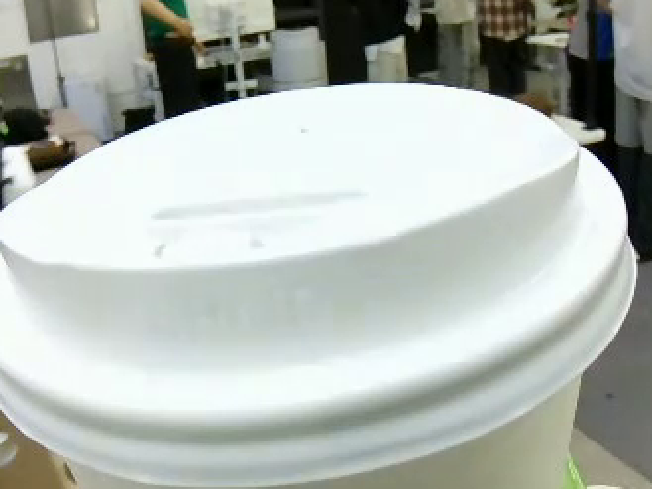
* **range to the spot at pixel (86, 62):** 601.0 cm
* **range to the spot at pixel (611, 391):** 235.6 cm
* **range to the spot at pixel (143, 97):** 613.3 cm
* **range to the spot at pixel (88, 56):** 600.9 cm
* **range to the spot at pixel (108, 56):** 608.8 cm
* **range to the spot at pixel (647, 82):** 281.1 cm
